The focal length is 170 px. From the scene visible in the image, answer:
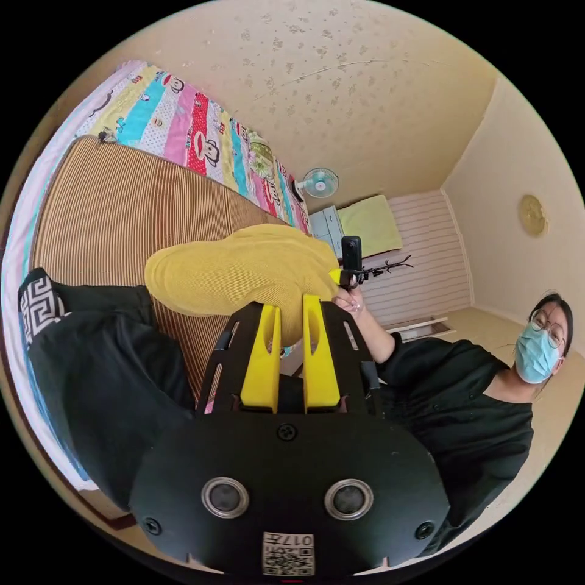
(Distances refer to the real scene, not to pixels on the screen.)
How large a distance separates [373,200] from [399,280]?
1444 mm

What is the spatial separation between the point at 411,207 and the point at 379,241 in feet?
3.51

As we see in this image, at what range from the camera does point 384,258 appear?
2699 millimetres

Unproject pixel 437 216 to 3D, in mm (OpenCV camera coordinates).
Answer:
(2648, -1543, 2289)

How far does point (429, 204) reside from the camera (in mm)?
2310

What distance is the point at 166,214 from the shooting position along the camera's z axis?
0.43m

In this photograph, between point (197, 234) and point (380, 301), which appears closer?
point (197, 234)

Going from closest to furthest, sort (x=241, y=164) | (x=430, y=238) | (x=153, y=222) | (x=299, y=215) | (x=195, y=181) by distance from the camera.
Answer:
1. (x=153, y=222)
2. (x=195, y=181)
3. (x=241, y=164)
4. (x=299, y=215)
5. (x=430, y=238)

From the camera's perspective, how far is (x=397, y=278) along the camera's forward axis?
8.874 ft

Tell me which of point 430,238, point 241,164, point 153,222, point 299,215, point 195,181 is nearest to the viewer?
point 153,222

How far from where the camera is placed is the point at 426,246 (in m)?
2.41

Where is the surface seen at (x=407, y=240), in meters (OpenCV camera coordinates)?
(1.974, -1.029, 2.515)

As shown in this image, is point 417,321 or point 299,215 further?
point 417,321

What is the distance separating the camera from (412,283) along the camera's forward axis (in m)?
2.60

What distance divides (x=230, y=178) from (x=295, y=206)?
93.6 centimetres

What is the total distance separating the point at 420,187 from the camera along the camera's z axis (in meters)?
2.12

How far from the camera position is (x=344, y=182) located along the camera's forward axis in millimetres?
1950

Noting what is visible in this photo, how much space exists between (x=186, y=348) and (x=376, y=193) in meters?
3.14

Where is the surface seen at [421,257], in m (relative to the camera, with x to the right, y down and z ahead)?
(2.219, -0.732, 2.464)

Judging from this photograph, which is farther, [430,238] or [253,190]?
[430,238]

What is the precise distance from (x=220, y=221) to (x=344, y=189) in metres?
2.20

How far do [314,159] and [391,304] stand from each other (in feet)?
8.55

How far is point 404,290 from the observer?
2.68 metres
